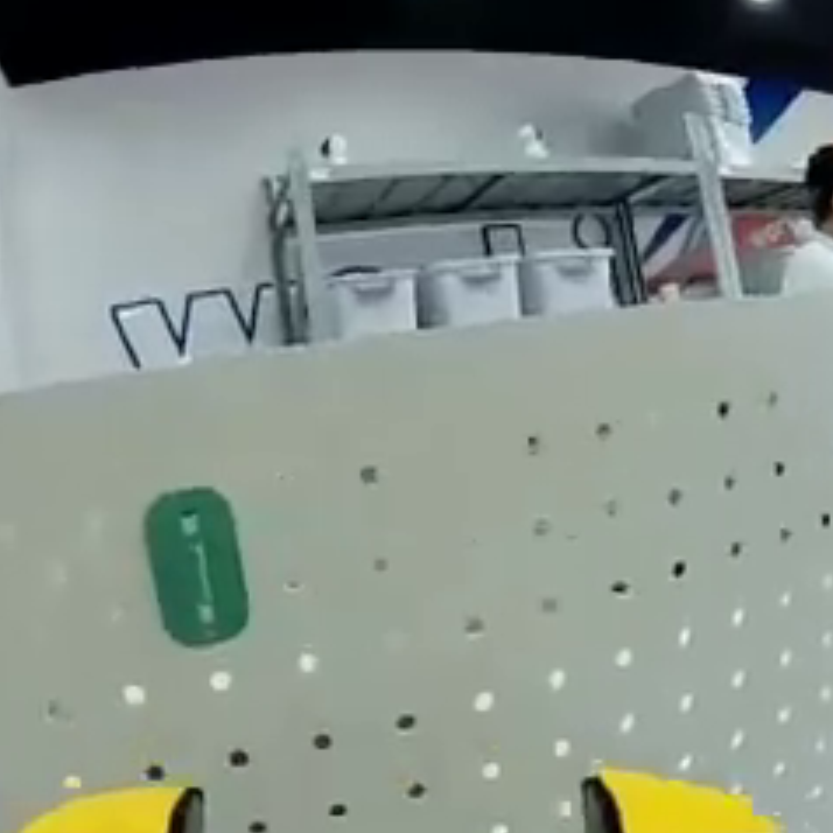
the white pegboard/the small green tag farther from lens: white pegboard
the small green tag actual length (millimeters): 45
Distance (the small green tag at column 194, row 547, the white pegboard at column 775, row 547) (millimeters): 208
